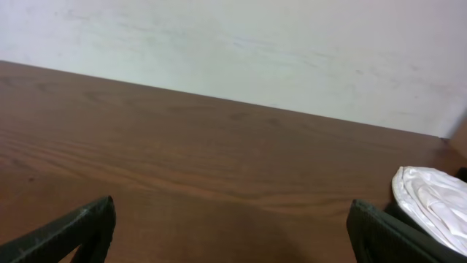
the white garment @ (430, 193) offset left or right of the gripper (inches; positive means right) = 12
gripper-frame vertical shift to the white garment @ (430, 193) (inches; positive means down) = 6
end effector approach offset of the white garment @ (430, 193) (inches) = 9
